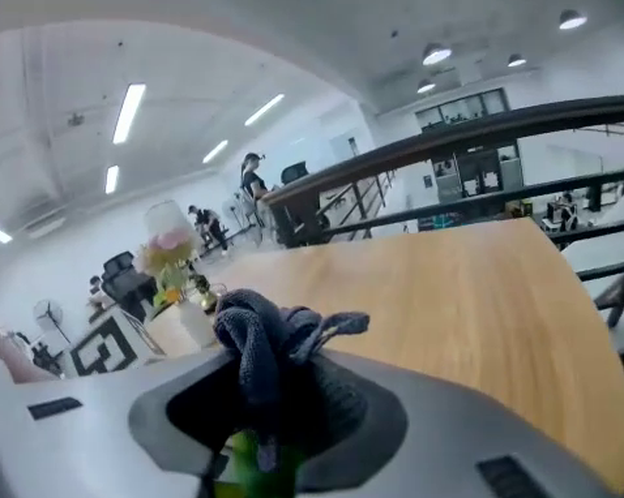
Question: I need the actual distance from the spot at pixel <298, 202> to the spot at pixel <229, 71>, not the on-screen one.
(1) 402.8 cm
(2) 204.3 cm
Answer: (1)

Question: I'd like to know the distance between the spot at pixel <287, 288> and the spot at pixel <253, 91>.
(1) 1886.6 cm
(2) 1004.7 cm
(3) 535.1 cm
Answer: (3)

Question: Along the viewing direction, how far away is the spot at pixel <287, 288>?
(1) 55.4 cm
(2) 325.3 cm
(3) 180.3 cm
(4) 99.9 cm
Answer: (1)

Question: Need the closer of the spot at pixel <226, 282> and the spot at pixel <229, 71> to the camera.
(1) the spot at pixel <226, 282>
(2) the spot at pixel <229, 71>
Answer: (1)

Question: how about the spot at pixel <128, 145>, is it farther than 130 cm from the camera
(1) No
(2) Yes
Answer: (2)

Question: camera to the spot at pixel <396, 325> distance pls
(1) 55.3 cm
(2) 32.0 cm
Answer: (2)

